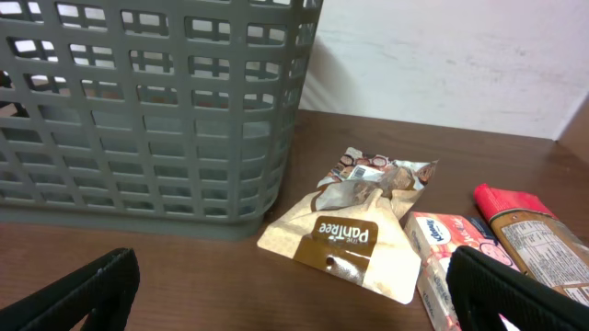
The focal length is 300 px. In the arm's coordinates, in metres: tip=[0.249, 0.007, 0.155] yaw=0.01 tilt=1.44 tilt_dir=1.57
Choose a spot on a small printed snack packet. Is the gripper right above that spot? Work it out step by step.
Small printed snack packet: at (382, 172)
Where the gripper would land: below the picture
Offset right in the picture ~ 0.134 m
Offset up in the picture ~ 0.285 m
Picture right, in the arm's axes = (cos(yaw), sin(yaw)) = (cos(0.01), sin(0.01)) = (1.000, 0.010)
Picture up, in the arm's axes = (-sin(yaw), cos(yaw)) = (-0.010, 1.000)
Move = offset right * picture right + offset up * picture up = 0.134 * (1.000, 0.010) + 0.285 * (-0.010, 1.000) = (0.131, 0.286) m
Goal = tip + move = (0.249, 0.007) + (0.131, 0.286) = (0.380, 0.293) m
Distance to move = sqrt(0.131**2 + 0.286**2) = 0.315 m
Lined up (within 0.02 m)? 0.315 >= 0.02, so no
